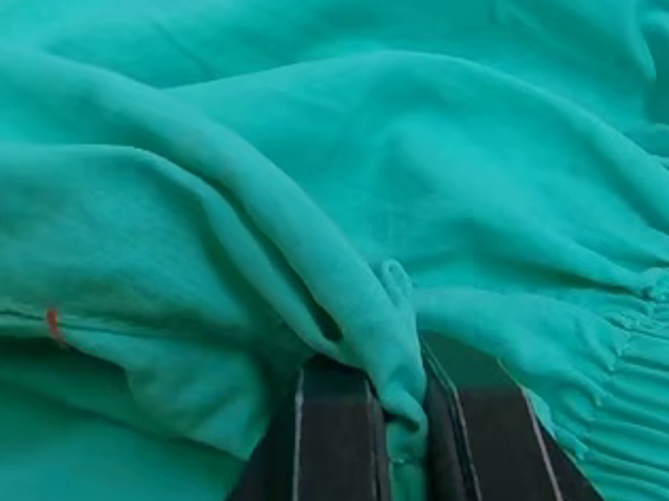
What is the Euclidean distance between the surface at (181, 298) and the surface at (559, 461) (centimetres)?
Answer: 4.3 centimetres
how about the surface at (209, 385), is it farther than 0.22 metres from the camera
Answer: no
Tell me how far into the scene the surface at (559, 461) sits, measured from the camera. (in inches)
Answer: 2.7 inches
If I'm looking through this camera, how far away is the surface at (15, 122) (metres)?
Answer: 0.110 metres
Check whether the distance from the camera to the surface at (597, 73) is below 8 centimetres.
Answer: no
